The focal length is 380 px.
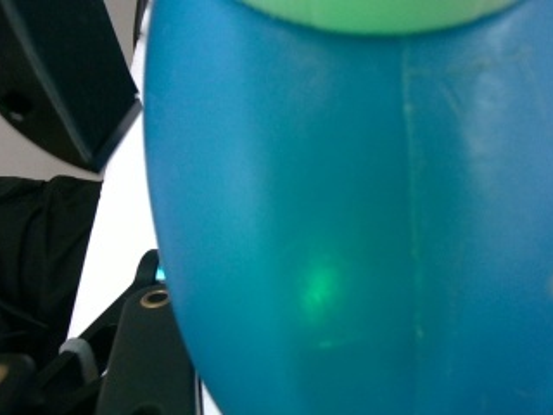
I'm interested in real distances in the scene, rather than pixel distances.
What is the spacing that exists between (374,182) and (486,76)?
0.019 meters

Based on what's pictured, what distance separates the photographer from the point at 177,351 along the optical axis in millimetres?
69

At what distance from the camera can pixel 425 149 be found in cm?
4.6

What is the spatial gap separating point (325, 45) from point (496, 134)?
25mm

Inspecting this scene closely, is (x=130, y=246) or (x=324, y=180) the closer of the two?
(x=324, y=180)

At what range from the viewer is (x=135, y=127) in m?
0.295

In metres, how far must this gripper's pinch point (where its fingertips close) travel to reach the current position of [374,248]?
0.064

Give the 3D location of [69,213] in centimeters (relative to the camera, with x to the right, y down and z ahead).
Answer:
(-20.2, 0.6, 38.3)

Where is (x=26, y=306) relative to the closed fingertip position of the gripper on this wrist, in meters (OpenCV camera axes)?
(-0.248, 0.086, 0.253)

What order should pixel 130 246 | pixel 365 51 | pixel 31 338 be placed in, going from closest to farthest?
1. pixel 365 51
2. pixel 130 246
3. pixel 31 338

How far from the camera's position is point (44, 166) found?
3.210 feet

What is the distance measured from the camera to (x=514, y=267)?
0.158ft

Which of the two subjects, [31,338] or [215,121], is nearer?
[215,121]

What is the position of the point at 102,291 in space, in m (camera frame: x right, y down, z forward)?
(-0.107, 0.052, 0.240)

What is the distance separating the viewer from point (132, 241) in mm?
253

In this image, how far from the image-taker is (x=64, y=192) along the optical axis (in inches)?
15.64

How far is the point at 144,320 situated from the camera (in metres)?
0.077

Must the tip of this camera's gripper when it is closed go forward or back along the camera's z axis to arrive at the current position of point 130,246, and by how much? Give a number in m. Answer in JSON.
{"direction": "forward", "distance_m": 0.141}

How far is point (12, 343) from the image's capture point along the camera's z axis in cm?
35.2

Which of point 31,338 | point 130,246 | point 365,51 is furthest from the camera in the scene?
point 31,338

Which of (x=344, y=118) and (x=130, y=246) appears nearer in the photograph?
(x=344, y=118)

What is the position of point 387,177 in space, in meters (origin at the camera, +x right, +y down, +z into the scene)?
(0.014, -0.004, 0.047)

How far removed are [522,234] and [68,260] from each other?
0.396 metres

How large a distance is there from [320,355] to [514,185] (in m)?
0.034

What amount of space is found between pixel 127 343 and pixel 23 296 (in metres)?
0.362

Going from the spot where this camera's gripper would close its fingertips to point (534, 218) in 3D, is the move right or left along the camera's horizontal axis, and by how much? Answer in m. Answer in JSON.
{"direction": "right", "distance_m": 0.017}

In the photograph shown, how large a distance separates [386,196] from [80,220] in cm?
39.4
